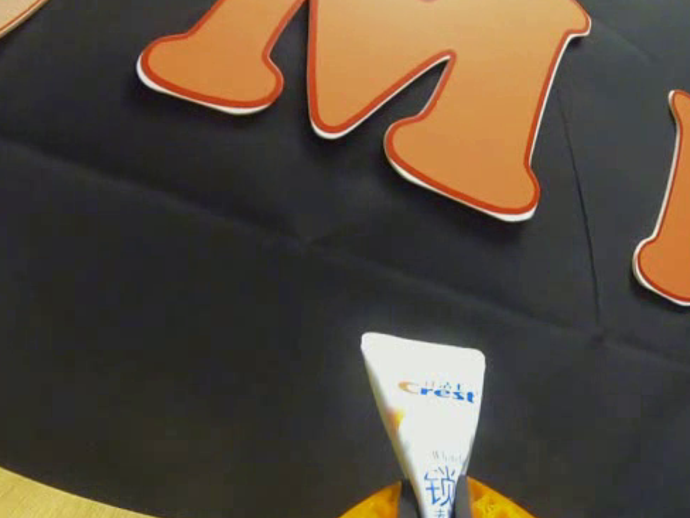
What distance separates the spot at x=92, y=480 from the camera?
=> 30.2 cm
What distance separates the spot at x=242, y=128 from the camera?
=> 33.8 cm
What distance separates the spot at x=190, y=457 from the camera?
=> 32.7 cm
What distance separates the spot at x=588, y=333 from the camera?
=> 42.9 cm
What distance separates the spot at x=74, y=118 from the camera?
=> 30.1 cm
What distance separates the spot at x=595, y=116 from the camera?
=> 42.5 cm
